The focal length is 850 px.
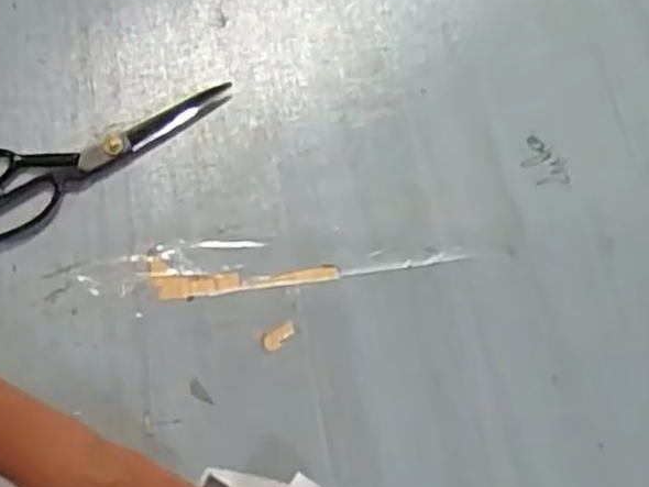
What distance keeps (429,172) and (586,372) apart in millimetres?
200

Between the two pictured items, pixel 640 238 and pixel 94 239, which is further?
pixel 640 238

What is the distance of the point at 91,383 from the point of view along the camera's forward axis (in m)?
0.654

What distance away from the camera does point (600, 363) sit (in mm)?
725

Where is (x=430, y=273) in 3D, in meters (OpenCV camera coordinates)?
(0.084, 0.022, 0.723)

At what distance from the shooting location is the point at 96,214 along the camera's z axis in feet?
2.275

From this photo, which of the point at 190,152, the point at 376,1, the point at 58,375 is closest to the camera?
the point at 58,375

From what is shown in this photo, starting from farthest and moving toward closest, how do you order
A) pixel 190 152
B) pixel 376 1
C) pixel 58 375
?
1. pixel 376 1
2. pixel 190 152
3. pixel 58 375

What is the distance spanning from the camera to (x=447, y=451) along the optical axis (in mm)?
694

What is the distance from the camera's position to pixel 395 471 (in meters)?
0.688

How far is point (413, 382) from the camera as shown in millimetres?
700

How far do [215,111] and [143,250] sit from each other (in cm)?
14.0

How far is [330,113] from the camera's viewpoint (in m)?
0.765

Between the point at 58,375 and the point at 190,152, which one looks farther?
the point at 190,152

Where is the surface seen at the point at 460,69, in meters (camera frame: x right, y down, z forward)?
(0.123, -0.161, 0.794)

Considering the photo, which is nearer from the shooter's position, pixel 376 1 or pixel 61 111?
pixel 61 111

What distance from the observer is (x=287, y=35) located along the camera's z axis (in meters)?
0.786

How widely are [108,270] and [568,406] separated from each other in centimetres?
37.6

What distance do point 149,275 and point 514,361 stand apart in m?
0.297

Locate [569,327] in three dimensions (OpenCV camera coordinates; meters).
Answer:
(0.192, 0.064, 0.729)

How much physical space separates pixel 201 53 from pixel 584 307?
0.389 metres

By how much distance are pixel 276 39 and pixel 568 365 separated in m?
0.373

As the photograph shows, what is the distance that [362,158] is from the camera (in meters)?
0.757
